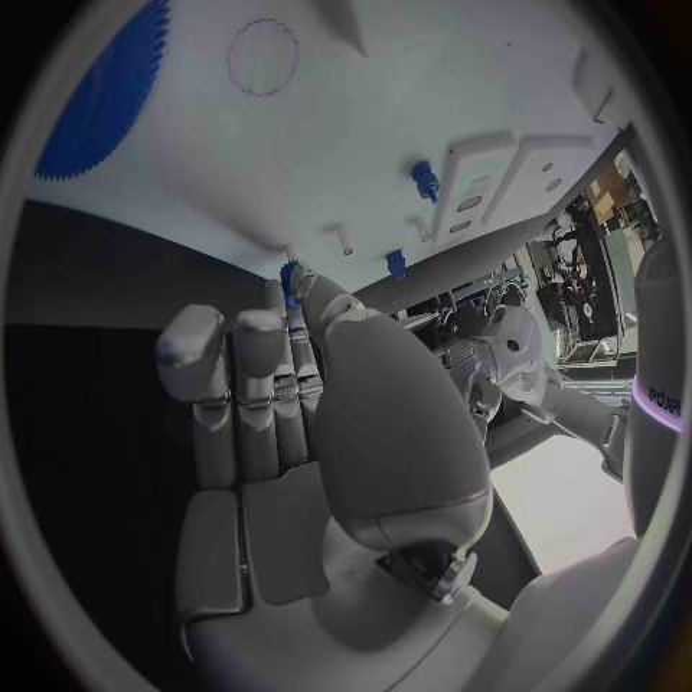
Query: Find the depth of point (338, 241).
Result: 15.2cm from the camera.
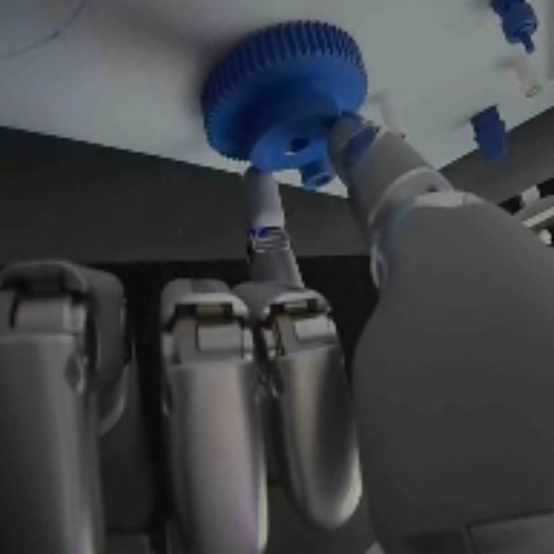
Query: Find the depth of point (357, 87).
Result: 12.4cm from the camera.
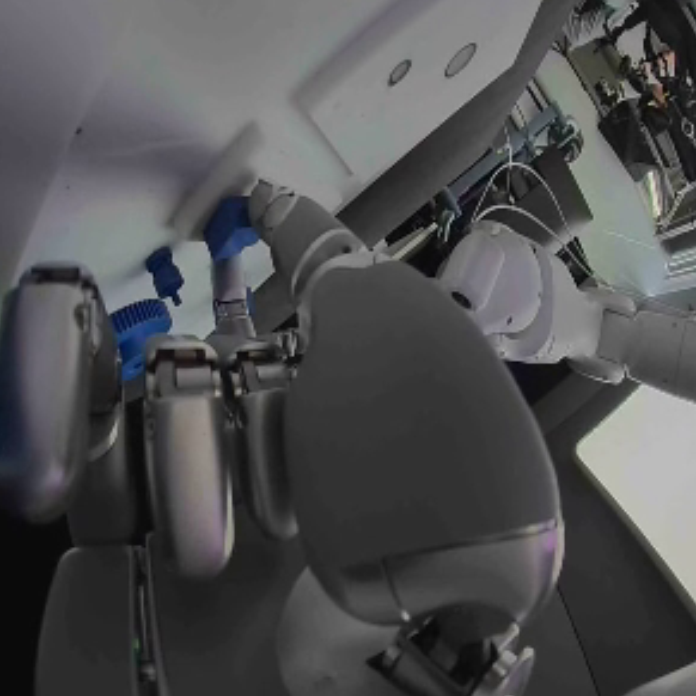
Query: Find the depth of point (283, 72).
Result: 8.8cm from the camera.
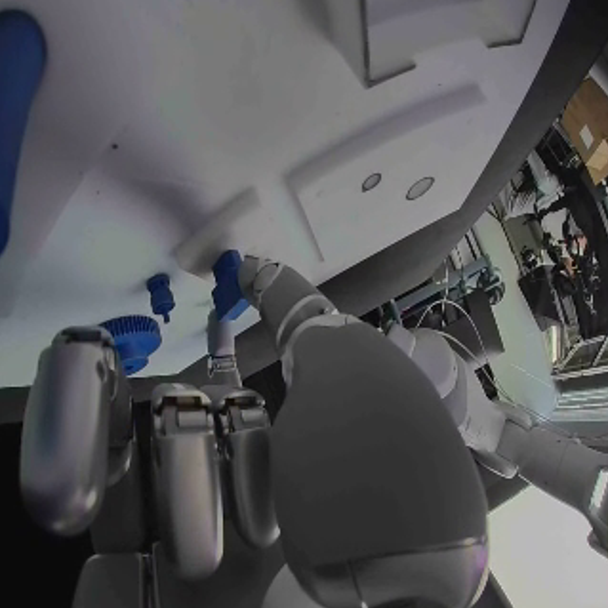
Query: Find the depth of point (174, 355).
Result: 25.2cm from the camera.
